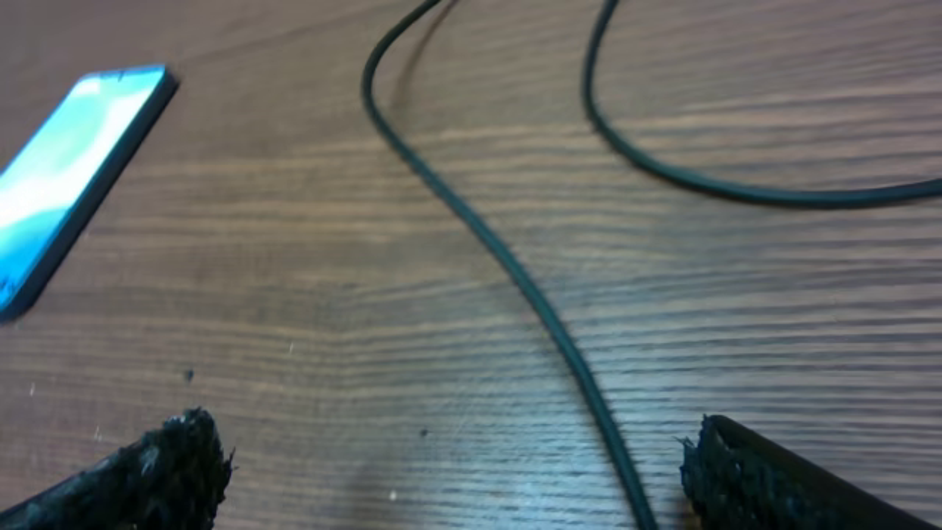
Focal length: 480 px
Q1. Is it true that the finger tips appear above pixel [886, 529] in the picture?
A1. Yes.

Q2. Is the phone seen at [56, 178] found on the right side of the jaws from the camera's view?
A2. No

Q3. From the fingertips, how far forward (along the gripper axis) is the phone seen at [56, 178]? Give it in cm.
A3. 17.1 cm.

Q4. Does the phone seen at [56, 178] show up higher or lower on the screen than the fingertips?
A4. Higher.

